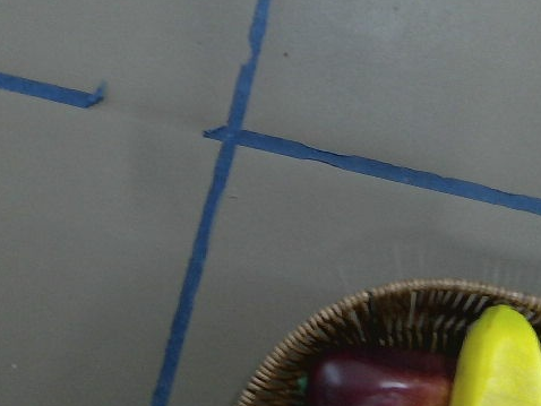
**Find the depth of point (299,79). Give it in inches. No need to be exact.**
The image puts point (299,79) at a depth of 13 inches.

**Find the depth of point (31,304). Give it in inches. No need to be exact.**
The image puts point (31,304) at a depth of 13 inches.

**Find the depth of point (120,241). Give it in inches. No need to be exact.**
The image puts point (120,241) at a depth of 13 inches.

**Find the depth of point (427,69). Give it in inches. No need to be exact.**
The image puts point (427,69) at a depth of 13 inches.

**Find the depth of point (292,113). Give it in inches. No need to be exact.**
The image puts point (292,113) at a depth of 13 inches.

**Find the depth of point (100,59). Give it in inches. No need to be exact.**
The image puts point (100,59) at a depth of 13 inches.

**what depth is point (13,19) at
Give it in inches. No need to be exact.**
The distance from the camera to point (13,19) is 13 inches.

